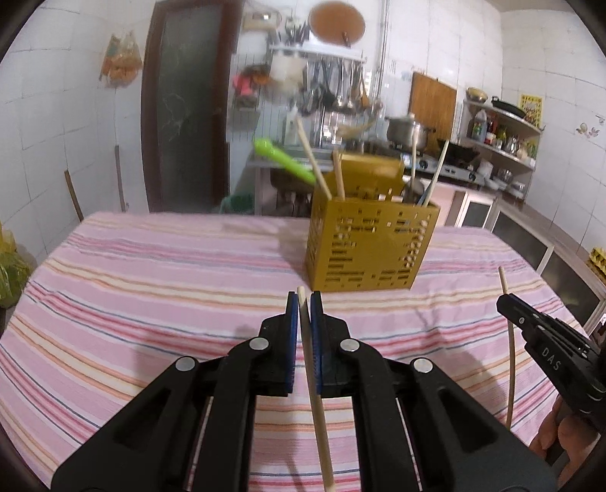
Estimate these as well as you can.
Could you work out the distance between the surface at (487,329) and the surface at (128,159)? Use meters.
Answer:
Roughly 1.98 meters.
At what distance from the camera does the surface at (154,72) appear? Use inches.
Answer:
Estimated at 40 inches.
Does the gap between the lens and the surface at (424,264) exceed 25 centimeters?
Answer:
Yes.
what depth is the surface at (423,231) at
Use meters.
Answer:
Estimated at 0.27 meters.
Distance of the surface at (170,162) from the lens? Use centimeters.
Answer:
Approximately 138 centimeters.
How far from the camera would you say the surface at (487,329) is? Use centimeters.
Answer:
Roughly 24 centimeters.
